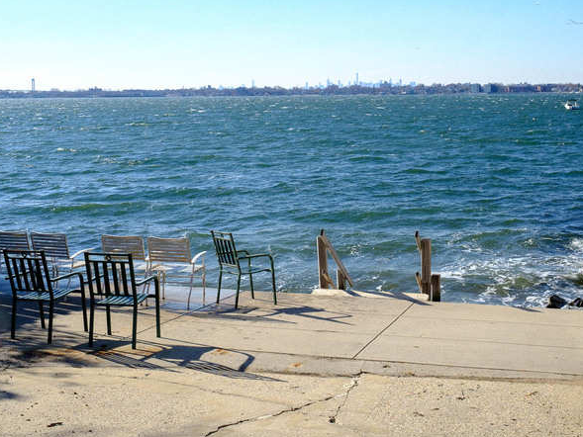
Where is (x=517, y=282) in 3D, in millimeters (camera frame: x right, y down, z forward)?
(4982, 1410, 15842)

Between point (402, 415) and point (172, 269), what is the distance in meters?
7.00

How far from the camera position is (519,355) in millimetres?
6850

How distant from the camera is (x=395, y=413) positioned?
540 cm

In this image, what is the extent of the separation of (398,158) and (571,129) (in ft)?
109

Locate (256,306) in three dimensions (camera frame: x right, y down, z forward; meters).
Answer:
(-0.45, 1.15, 9.37)

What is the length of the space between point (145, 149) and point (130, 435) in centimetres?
5435

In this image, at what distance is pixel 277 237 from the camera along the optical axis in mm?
22589

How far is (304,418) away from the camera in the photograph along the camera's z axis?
5.34 meters

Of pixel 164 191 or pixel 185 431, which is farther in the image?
pixel 164 191

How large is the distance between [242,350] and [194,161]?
135 feet

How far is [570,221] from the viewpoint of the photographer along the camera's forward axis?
23772 mm

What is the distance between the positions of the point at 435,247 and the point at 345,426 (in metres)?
15.6

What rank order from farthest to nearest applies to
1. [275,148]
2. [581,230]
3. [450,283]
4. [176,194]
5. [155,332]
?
[275,148] → [176,194] → [581,230] → [450,283] → [155,332]

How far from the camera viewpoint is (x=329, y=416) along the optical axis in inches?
212

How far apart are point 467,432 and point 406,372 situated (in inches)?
56.1

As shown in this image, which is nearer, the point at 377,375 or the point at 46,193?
the point at 377,375

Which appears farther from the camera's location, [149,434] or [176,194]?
[176,194]

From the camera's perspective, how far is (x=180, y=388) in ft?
20.0

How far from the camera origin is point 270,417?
5380 mm

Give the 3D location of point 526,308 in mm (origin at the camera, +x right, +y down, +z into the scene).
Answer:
(2891, 1116, 8847)

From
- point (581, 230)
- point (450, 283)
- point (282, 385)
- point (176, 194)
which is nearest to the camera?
point (282, 385)

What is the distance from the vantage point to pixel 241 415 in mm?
5429
